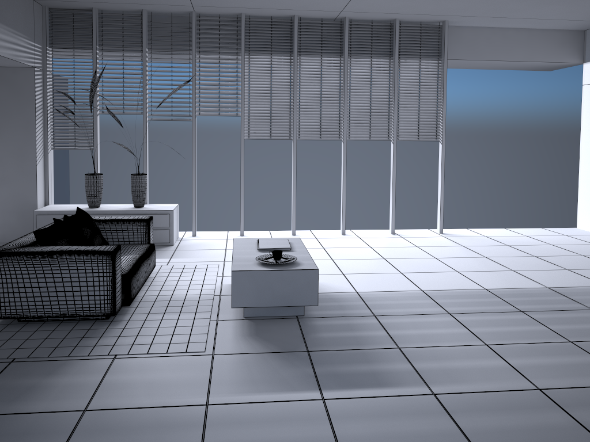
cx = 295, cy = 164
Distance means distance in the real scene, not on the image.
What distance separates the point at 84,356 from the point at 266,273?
1313mm

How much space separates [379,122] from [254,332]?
14.4ft

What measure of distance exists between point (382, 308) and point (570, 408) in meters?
1.66

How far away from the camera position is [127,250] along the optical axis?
4732mm

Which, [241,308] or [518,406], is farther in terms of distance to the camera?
[241,308]

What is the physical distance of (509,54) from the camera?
25.2 ft

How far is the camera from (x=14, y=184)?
21.1ft

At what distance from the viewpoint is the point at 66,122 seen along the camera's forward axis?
6.82 m

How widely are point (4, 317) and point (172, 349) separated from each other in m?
1.31

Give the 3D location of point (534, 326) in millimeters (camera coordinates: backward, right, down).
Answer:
(-3752, 1769, 1194)

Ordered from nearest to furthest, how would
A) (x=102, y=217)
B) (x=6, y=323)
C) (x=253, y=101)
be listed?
1. (x=6, y=323)
2. (x=102, y=217)
3. (x=253, y=101)

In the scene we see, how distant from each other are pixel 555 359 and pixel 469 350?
0.51 metres

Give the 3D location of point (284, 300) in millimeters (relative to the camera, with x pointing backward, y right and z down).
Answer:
(-3794, -75, 1014)

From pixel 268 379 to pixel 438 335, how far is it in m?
1.33

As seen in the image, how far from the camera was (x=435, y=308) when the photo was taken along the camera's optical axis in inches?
162

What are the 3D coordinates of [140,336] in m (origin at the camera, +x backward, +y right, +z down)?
(-3.48, -1.06, 1.18)

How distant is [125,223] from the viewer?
501 centimetres

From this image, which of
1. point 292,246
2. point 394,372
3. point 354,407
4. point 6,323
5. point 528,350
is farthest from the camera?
point 292,246

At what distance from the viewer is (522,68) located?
27.6ft

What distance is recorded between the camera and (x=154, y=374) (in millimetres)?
2925

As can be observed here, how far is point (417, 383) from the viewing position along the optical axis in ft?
9.36

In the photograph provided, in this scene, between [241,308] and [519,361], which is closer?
[519,361]

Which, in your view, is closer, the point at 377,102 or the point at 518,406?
the point at 518,406
